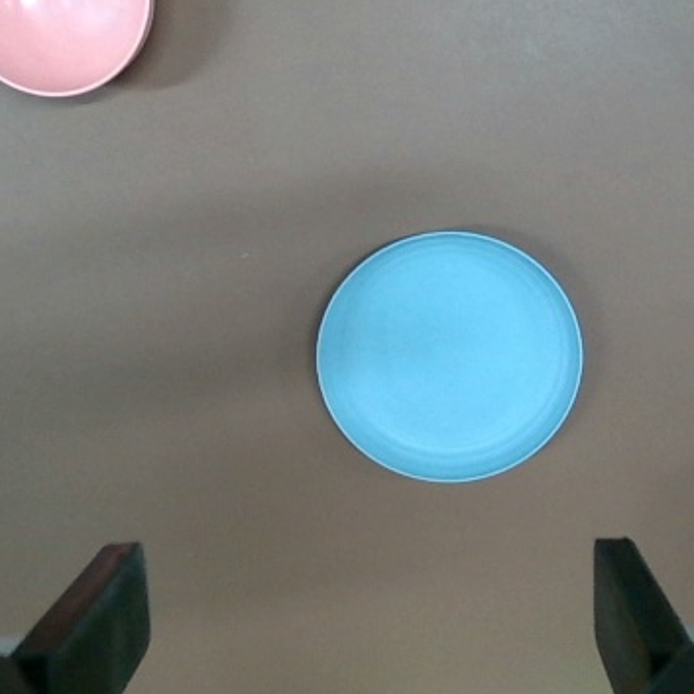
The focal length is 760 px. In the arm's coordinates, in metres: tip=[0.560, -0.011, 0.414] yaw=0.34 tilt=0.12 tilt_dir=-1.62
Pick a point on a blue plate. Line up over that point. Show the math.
Blue plate: at (449, 356)
Spot straight below the gripper: (428, 226)
Gap right in the picture ≈ 0.015 m
Gap up in the picture ≈ -0.102 m
Picture right, in the arm's axes = (cos(yaw), sin(yaw)) = (cos(0.34), sin(0.34)) = (0.943, 0.333)
Picture up, in the arm's axes = (-sin(yaw), cos(yaw)) = (-0.333, 0.943)
Move = gap right * picture right + gap up * picture up = 0.015 * (0.943, 0.333) + (-0.102) * (-0.333, 0.943) = (0.048, -0.091) m
Goal = tip + move = (0.560, -0.011) + (0.048, -0.091) = (0.608, -0.102) m
Distance to move = sqrt(0.048^2 + (-0.091)^2) = 0.103 m
Lined up to begin with (within 0.02 m)? 0.103 >= 0.02, so no
